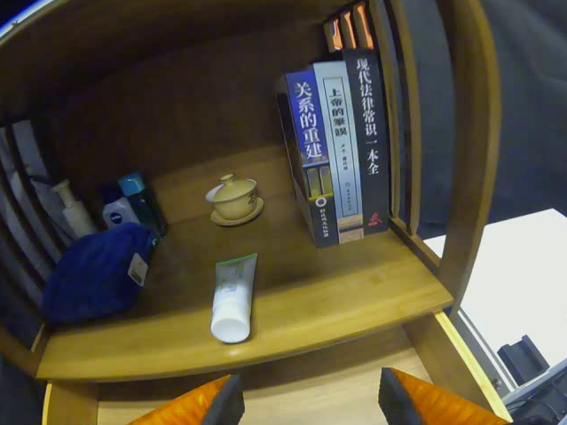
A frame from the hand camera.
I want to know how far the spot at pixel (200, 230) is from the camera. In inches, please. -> 17.7in
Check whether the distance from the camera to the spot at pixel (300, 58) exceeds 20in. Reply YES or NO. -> NO
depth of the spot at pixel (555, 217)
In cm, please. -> 53.6cm
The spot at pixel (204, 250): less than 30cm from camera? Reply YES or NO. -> NO
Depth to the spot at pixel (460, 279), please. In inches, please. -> 9.0in
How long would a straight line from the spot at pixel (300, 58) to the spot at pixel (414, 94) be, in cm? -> 23.8cm
